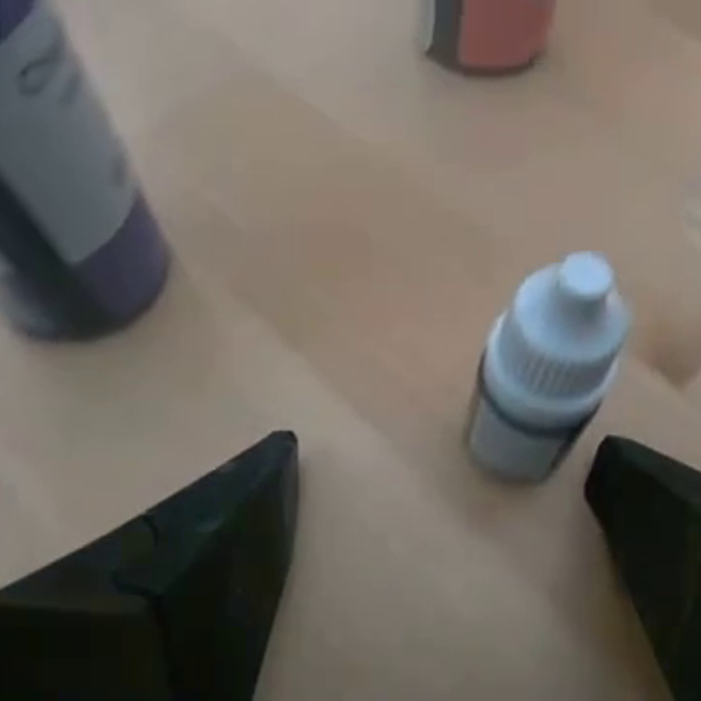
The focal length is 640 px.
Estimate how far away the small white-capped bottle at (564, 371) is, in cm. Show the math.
Real size ≈ 1.4 cm
Endpoints: (486, 345), (609, 386)
Size in the image = √((609 − 486)² + (386 − 345)²) = 130 px
Depth = focal length × real size / size in the image = 640 × 1.4 / 130 = 6.9 cm
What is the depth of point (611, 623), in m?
0.084
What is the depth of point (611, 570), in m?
0.087
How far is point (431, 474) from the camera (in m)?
0.092
